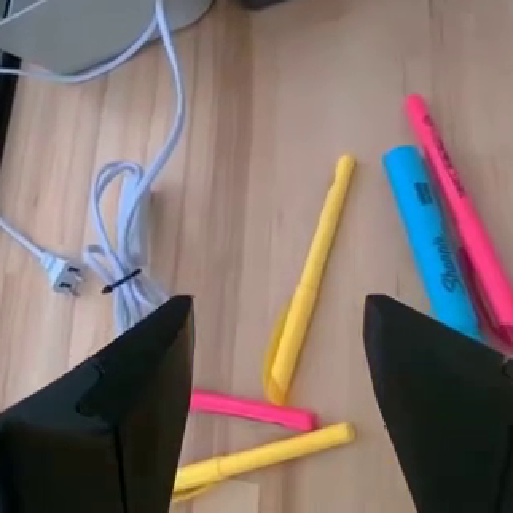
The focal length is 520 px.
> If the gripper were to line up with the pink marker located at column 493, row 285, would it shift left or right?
right
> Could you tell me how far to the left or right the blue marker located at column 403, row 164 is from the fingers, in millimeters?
right: 70mm
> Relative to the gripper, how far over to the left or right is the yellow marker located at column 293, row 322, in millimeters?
right: 19mm
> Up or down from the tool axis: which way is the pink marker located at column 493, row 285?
down
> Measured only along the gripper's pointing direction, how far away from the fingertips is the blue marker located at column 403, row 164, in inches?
5.9in
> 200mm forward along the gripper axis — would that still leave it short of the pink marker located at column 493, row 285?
no
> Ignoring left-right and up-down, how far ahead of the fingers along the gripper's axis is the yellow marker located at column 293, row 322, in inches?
5.5in
